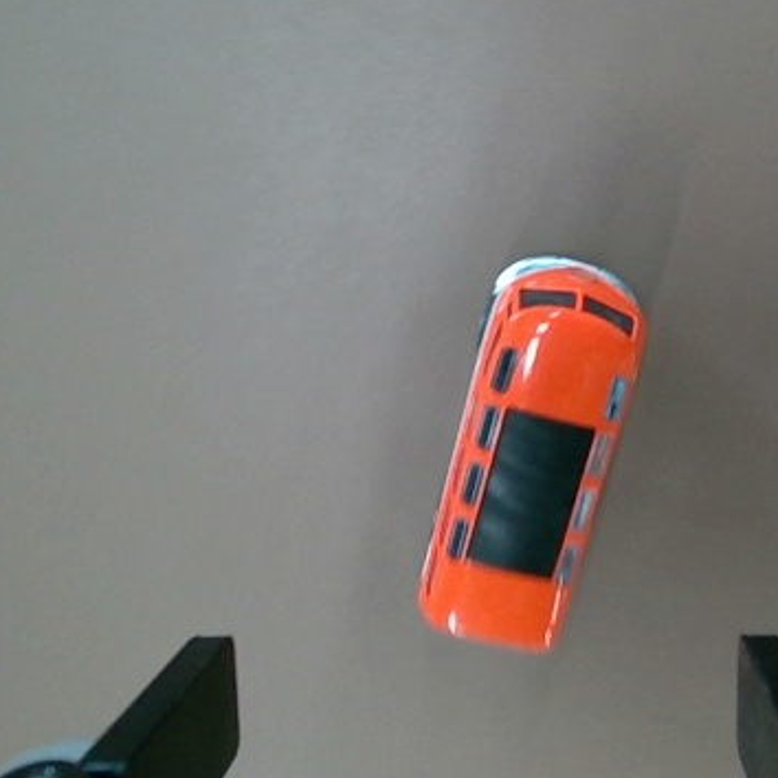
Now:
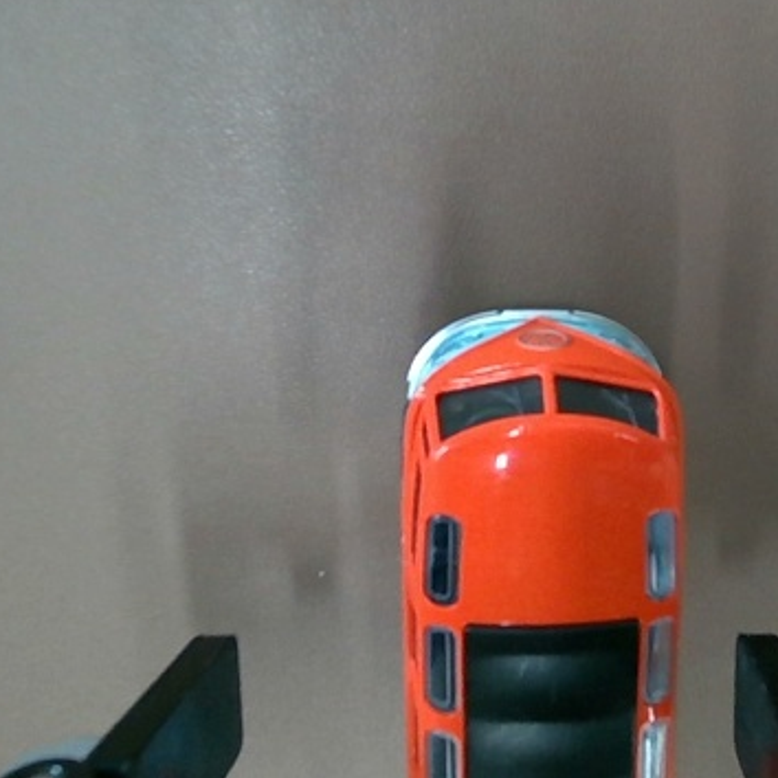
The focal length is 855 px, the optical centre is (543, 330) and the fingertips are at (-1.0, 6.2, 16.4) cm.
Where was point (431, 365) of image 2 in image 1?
[517, 275]
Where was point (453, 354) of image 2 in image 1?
[530, 272]
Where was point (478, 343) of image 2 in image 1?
[545, 270]
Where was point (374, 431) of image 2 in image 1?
[464, 312]
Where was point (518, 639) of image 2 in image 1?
[533, 420]
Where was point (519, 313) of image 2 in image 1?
[570, 261]
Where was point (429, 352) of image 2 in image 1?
[515, 269]
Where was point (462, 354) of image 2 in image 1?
[536, 273]
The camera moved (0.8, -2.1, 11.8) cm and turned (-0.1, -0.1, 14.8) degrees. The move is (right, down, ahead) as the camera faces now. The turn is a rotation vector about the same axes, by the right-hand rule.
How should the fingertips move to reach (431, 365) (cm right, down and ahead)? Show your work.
Match in image 1: (517, 275)
Lens distortion: small
Corrected for the turn = (517, 275) rotated by (0.1, 0.1, -14.8) degrees = (505, 282)
Disparity in y = 282 - 365 = -83 px
Pixels from centre = 282 - 330 = -48 px
Depth = (focal length * move down - pixels from centre * move ahead) / disparity = (855 * (-2.1) - (-48) * 11.8) / (-83) = (-1795.5 - (-566.4)) / (-83) = -1229.1 / (-83) = 14.8 cm
Right of the camera = (x - centre x) * depth / focal length = (431 - 543) * 14.8 / 855 = -1.9 cm
Down from the camera = (y - centre y) * depth / focal length = (365 - 330) * 14.8 / 855 = 0.6 cm
Offset = (right, down, depth) - fingertips = (-1.9, 0.6, 14.8) - (-1.0, 6.2, 16.4) = (-0.9, -5.6, -1.6) cm
If I closed now, would that point be between the fingertips? no
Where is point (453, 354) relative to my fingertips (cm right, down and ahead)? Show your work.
Match in image 1: (530, 272)
Lens distortion: small
Corrected for the turn = (530, 272) rotated by (0.1, 0.1, -14.8) degrees = (517, 276)
Disparity in y = 276 - 354 = -78 px
Pixels from centre = 276 - 330 = -54 px
Depth = (focal length * move down - pixels from centre * move ahead) / disparity = (855 * (-2.1) - (-54) * 11.8) / (-78) = (-1795.5 - (-637.2)) / (-78) = -1158.3 / (-78) = 14.8 cm
Right of the camera = (x - centre x) * depth / focal length = (453 - 543) * 14.8 / 855 = -1.6 cm
Down from the camera = (y - centre y) * depth / focal length = (354 - 330) * 14.8 / 855 = 0.4 cm
Offset = (right, down, depth) - fingertips = (-1.6, 0.4, 14.8) - (-1.0, 6.2, 16.4) = (-0.6, -5.8, -1.6) cm
If I closed now, would that point be between the fingertips? no
